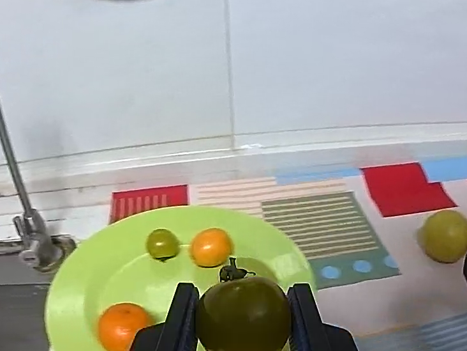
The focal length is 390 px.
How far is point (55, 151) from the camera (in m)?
0.426
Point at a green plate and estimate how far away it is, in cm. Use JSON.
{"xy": [110, 269], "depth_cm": 33.8}
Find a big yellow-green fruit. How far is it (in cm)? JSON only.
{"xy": [446, 234], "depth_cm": 32.3}
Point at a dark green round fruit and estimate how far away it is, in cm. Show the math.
Position in the image: (245, 318)
Endpoints: (205, 292), (281, 348)
Span in pixels = √((281 - 205)² + (348 - 292)²) = 94 px
Real span ≈ 2.7 cm
Depth = focal length × real span / span in pixels = 390 × 2.7 / 94 = 11.2 cm
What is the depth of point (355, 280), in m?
0.332
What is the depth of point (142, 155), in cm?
44.4
